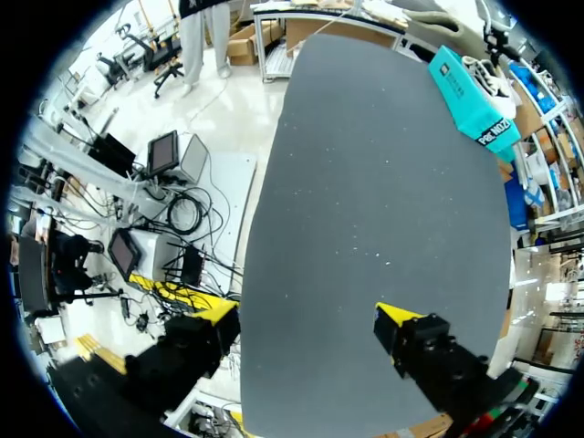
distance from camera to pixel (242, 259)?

0.949 meters.

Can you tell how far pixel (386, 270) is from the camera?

0.286 meters.

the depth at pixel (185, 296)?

0.923 meters.

